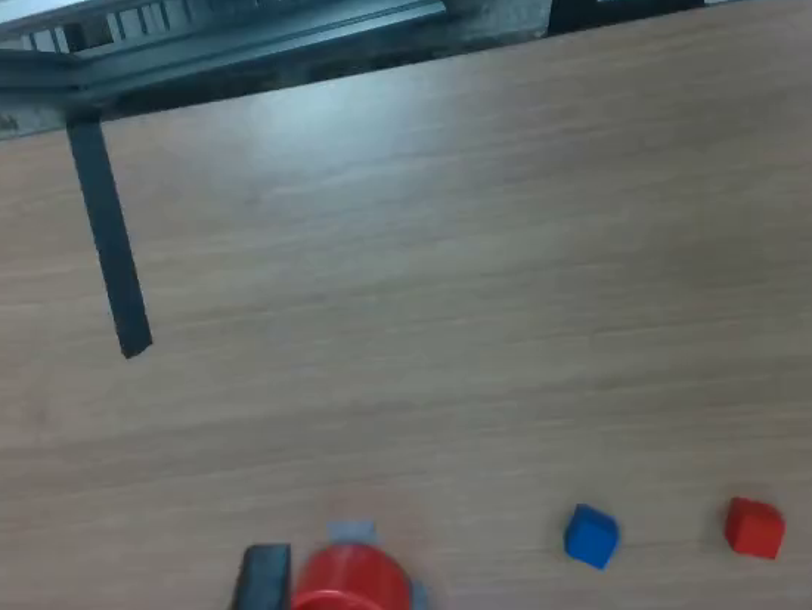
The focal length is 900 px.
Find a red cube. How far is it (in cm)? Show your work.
Pixel: (753, 522)
Edge pixels: (749, 554), (759, 503)
Apparent size = sqrt((759 - 749)**2 + (554 - 503)**2) = 52 px
True size ~ 3.1 cm
Distance from the camera = focal length * true size / apparent size = 900 * 3.1 / 52 = 53.7 cm
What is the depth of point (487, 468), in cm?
59.3
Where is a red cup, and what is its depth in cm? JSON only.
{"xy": [350, 576], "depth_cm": 57.0}
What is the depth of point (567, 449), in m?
0.583
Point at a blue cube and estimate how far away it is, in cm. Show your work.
Pixel: (592, 535)
Edge pixels: (580, 561), (603, 512)
Apparent size = sqrt((603 - 580)**2 + (561 - 512)**2) = 54 px
True size ~ 3.4 cm
Distance from the camera = focal length * true size / apparent size = 900 * 3.4 / 54 = 56.7 cm
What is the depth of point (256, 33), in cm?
117.8
